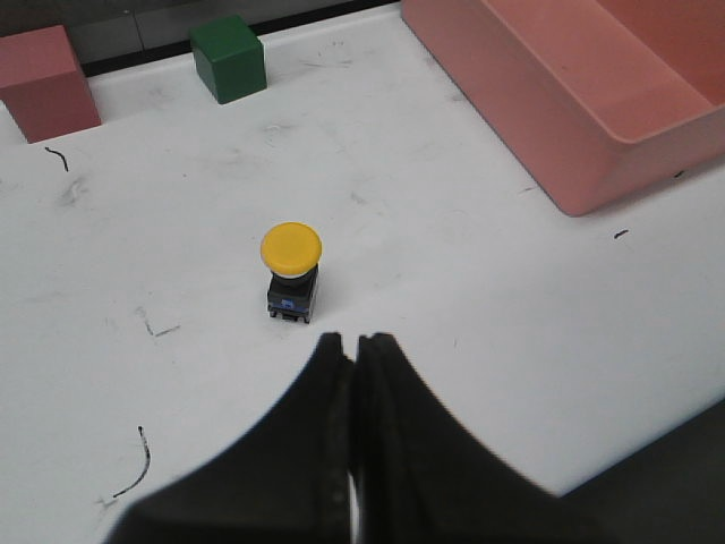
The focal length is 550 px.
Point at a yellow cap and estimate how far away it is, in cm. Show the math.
Position in the image: (290, 246)
Endpoints: (261, 249), (321, 249)
Span in pixels = 321 - 261 = 60 px
Actual span ≈ 3.7 cm
Depth = focal length · actual span / span in pixels = 550 · 3.7 / 60 = 33.9 cm
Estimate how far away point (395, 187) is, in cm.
47.1
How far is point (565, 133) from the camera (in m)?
0.419
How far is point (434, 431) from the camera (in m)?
0.081
